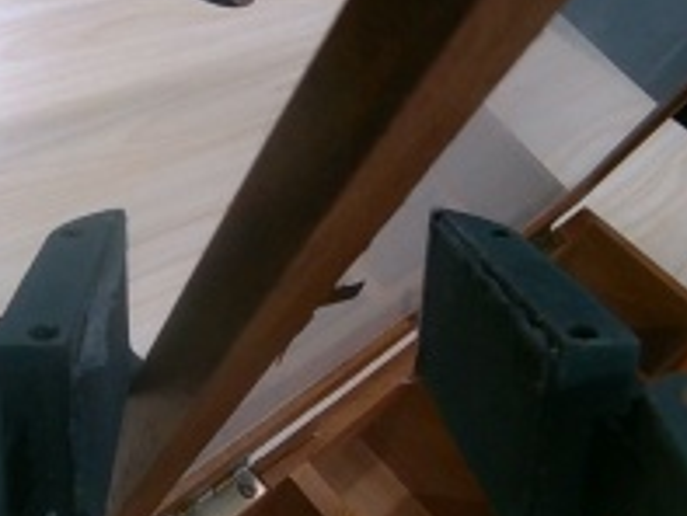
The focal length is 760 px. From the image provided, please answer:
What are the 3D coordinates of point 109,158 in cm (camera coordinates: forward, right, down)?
(30.7, -9.8, -4.2)

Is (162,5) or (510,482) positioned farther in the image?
(162,5)

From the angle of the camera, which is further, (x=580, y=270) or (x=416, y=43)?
(x=580, y=270)

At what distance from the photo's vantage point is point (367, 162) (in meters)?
0.06

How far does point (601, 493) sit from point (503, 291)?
21 mm

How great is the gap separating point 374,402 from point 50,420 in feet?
0.51

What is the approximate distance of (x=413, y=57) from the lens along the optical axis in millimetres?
56

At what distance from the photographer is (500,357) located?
0.08m

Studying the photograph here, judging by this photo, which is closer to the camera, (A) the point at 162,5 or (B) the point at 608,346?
(B) the point at 608,346

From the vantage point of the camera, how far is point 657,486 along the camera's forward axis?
0.07m

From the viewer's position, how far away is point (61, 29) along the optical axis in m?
0.35

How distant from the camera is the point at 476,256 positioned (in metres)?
0.09

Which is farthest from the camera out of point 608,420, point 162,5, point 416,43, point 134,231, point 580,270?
point 162,5

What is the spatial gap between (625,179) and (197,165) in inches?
10.83

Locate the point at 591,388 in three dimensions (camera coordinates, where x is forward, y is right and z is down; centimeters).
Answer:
(7.5, 2.2, 1.2)

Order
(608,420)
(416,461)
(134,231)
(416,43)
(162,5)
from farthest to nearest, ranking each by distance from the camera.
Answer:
1. (162,5)
2. (134,231)
3. (416,461)
4. (608,420)
5. (416,43)

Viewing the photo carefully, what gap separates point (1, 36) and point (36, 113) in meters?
0.05

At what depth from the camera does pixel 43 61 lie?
328 mm

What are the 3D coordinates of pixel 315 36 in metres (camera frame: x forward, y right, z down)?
(0.444, -0.017, -0.130)

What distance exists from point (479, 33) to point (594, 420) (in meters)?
0.04

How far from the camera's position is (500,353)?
0.08 metres

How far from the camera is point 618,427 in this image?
7.6 cm

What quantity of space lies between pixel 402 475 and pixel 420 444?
1.5cm
